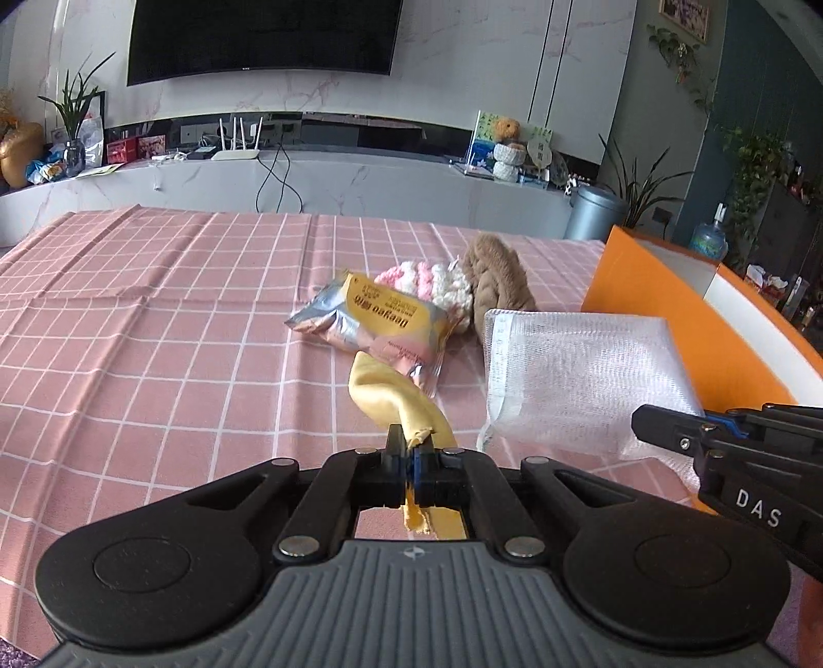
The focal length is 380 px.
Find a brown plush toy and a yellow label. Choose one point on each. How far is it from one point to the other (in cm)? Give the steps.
Brown plush toy: at (493, 267), depth: about 28.2 cm
Yellow label: at (387, 312), depth: about 29.9 cm
Gap across the image: about 8.7 cm
Depth gap = 29.9 - 28.2 = 1.7 cm
Distance = sqrt(gap across the image^2 + depth gap^2) = sqrt(8.7^2 + 1.7^2) = 8.9 cm
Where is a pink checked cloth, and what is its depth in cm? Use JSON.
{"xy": [155, 372], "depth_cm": 25.0}
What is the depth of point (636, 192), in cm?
177.9
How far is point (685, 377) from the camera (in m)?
0.153
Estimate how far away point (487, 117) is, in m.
1.514
